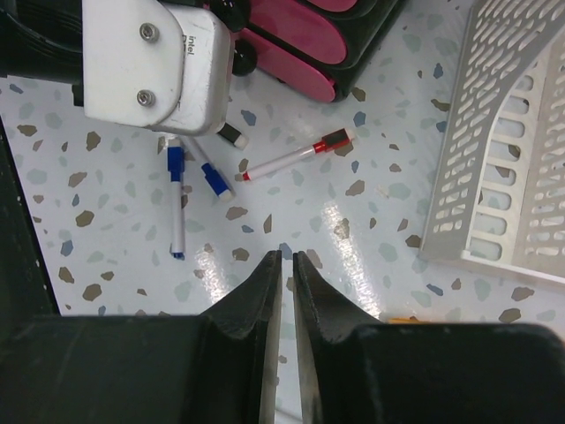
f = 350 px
Answer: to be horizontally centred in the photo, the blue-capped marker at (175, 152) moves right.
Since the red-capped marker at (342, 137) won't move, the blue-capped marker at (175, 152) must go to the right in the image to meet it.
